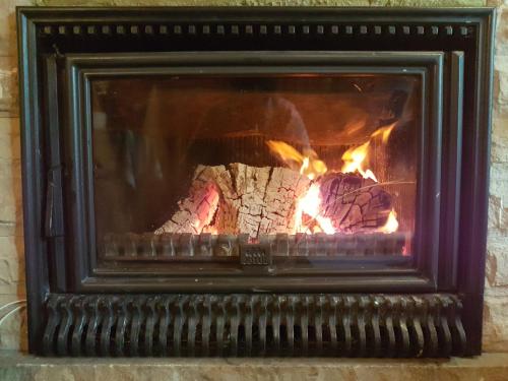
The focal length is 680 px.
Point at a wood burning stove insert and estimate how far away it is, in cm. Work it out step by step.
Location: (254, 182)
Endpoints: (26, 182), (486, 178)
Size in the image = sqrt((486 - 26)^2 + (182 - 178)^2) = 460 px
True size: about 72.7 cm
Distance = focal length * true size / size in the image = 680 * 72.7 / 460 = 107.5 cm
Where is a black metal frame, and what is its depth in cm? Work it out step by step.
Location: (254, 53)
Endpoints: (22, 142), (486, 138)
Size in the image = sqrt((486 - 22)^2 + (142 - 138)^2) = 464 px
True size: about 72.1 cm
Distance = focal length * true size / size in the image = 680 * 72.1 / 464 = 105.7 cm
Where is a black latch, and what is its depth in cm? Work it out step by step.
Location: (54, 203)
Endpoints: (53, 236), (55, 167)
Size in the image = sqrt((55 - 53)^2 + (236 - 167)^2) = 69 px
True size: about 10.9 cm
Distance = focal length * true size / size in the image = 680 * 10.9 / 69 = 107.4 cm
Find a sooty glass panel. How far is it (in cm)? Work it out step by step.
Location: (256, 166)
Endpoints: (94, 169), (415, 163)
Size in the image = sqrt((415 - 94)^2 + (169 - 163)^2) = 321 px
True size: about 53.3 cm
Distance = focal length * true size / size in the image = 680 * 53.3 / 321 = 112.9 cm
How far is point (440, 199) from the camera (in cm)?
105.3
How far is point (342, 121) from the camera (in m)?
1.13
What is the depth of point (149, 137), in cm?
112.4
